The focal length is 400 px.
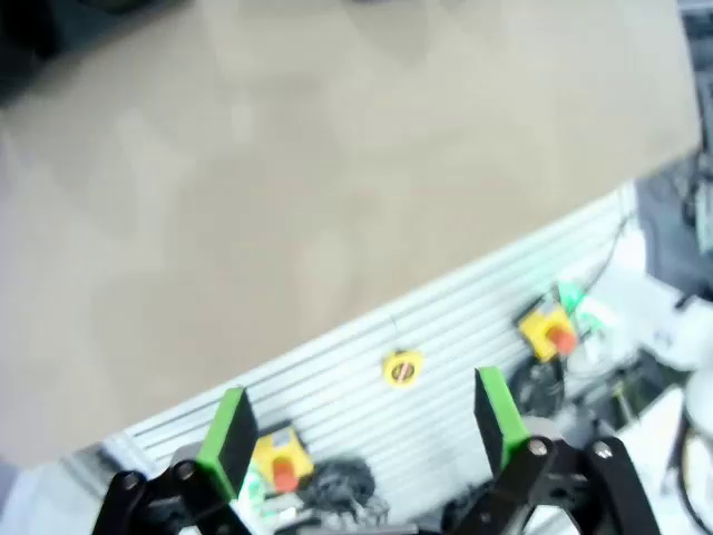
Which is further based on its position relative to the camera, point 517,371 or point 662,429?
point 662,429

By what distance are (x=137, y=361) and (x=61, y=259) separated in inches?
5.29

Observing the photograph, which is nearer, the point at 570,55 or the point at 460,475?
the point at 570,55

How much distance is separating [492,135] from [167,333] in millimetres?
398

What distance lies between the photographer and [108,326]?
0.358 metres

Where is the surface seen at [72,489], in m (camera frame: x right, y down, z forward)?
(-1.216, 0.919, 1.230)

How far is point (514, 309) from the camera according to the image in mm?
659

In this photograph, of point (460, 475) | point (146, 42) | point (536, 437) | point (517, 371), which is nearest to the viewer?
point (536, 437)

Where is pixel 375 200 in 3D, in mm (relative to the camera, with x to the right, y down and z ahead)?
(17, -72, 391)

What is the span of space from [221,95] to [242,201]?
0.327 ft

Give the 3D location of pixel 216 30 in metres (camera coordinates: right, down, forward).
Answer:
(-0.126, -0.216, 0.299)

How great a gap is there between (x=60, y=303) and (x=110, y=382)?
104mm

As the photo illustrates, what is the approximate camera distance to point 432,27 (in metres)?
0.344

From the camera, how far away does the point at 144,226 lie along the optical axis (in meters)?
0.340

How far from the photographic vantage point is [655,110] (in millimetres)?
443

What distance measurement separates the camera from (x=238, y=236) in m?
0.368

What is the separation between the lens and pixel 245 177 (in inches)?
13.85

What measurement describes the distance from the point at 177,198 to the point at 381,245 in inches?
8.04

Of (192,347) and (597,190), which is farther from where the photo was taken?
(597,190)

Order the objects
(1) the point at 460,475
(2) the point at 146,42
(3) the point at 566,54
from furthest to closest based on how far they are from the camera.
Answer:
1. (1) the point at 460,475
2. (3) the point at 566,54
3. (2) the point at 146,42

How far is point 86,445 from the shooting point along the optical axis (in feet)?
1.283

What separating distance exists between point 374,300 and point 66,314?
33.2 cm

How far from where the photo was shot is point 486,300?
2.093ft
